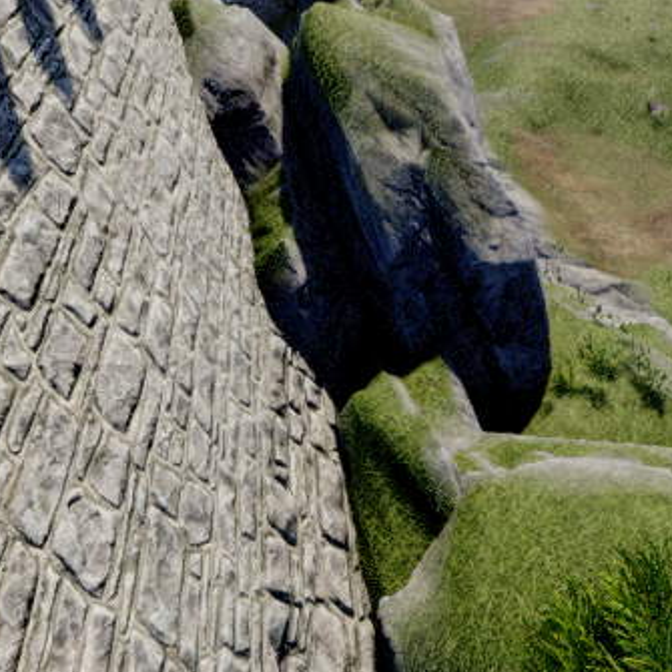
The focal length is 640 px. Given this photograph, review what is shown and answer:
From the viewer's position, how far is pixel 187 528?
5.79 m

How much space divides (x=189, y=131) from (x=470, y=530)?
659 cm

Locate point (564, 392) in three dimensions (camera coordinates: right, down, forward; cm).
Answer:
(435, 101, 1209)

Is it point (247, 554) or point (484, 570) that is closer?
point (247, 554)

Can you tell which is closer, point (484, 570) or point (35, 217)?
point (35, 217)

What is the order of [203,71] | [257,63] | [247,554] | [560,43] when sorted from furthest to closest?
[560,43] > [257,63] > [203,71] > [247,554]

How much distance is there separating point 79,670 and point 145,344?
2645 mm

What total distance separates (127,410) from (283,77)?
851 centimetres

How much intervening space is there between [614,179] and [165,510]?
70.1 feet

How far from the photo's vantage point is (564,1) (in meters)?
28.9

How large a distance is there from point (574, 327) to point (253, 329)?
816 centimetres

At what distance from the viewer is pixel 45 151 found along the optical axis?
5.36 metres

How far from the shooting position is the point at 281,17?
34.9m

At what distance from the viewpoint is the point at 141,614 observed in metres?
4.85

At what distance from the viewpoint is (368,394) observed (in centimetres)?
968

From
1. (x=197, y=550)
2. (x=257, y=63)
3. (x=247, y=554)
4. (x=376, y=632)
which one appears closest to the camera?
(x=197, y=550)

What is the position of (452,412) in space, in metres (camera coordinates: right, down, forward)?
(1.85, 1.13, 10.20)

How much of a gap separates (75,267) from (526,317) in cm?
829

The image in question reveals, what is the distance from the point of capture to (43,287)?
4.82 meters

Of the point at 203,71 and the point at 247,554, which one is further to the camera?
the point at 203,71

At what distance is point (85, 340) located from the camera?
5.14m

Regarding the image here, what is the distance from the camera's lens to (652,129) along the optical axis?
2393cm

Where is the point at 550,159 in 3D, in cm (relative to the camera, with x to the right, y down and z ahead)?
(800, -658, 2254)
